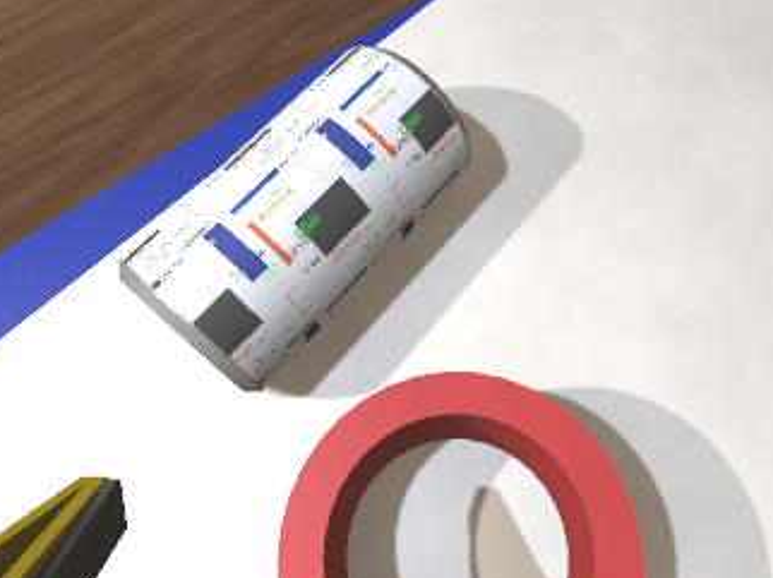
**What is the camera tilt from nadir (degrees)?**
22 degrees

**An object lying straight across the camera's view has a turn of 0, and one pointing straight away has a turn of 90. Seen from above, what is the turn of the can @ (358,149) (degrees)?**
49 degrees

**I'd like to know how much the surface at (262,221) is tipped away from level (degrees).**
13 degrees

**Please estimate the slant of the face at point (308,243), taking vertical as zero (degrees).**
50 degrees

